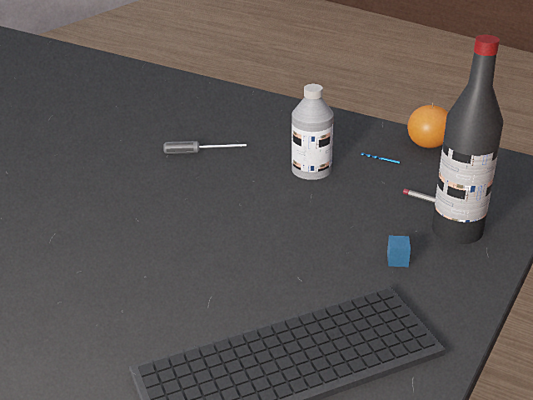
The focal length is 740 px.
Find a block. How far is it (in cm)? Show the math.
Pixel: (398, 251)
Endpoints: (398, 236), (398, 266)
Size in the image = 266 - 236 = 30 px
Actual size: about 4.2 cm
Distance from the camera = focal length * actual size / size in the image = 740 * 4.2 / 30 = 103.6 cm
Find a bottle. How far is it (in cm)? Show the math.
Pixel: (470, 152)
Endpoints: (454, 242), (489, 35)
Size in the image = sqrt((489 - 454)^2 + (242 - 35)^2) = 210 px
Actual size: about 30.4 cm
Distance from the camera = focal length * actual size / size in the image = 740 * 30.4 / 210 = 107.1 cm
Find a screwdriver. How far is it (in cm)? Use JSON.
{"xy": [190, 147], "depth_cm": 129.9}
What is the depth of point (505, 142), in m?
2.75
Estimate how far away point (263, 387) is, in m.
0.83
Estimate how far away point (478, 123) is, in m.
0.97
